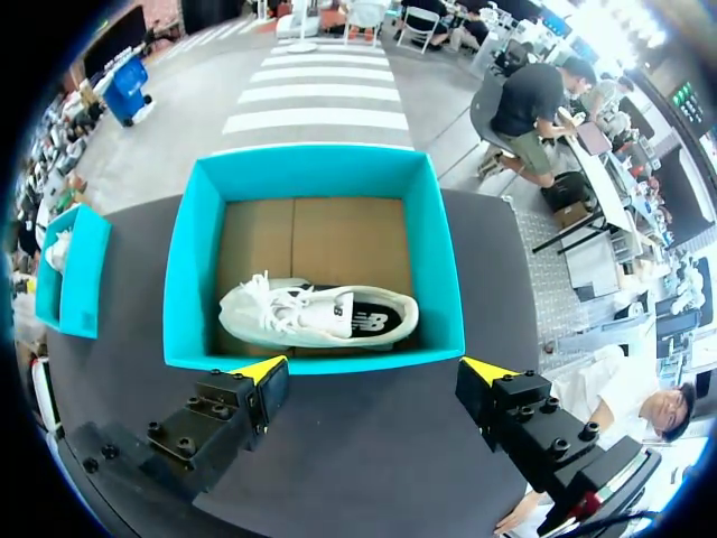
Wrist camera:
Could you estimate how far the spot at 466,181 is from the camera in cm? Roughly is fine. Just the number. Answer: 157
Which is more close to camera, the spot at 315,154 or the spot at 382,168? Answer: spot at 315,154
Estimate depth: the spot at 387,156. Use cm. Roughly is fine. Just the number. Answer: 33
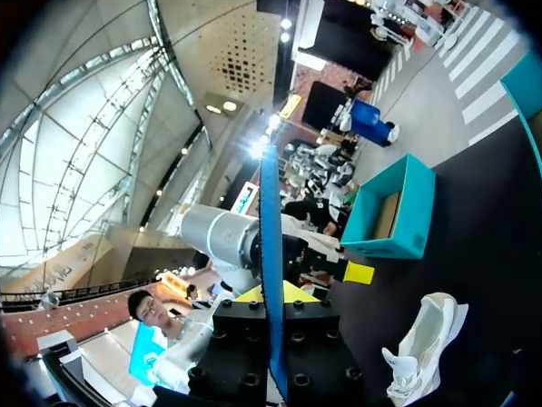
Could you estimate how far the spot at 280,54 is from the camera in cm? Roughly is fine. Just the number. Answer: 517
Which is more close to camera, the spot at 154,257 or the spot at 238,155? Answer: spot at 154,257
Estimate depth: the spot at 325,190. Use cm. Roughly is fine. Just the number. Answer: 495
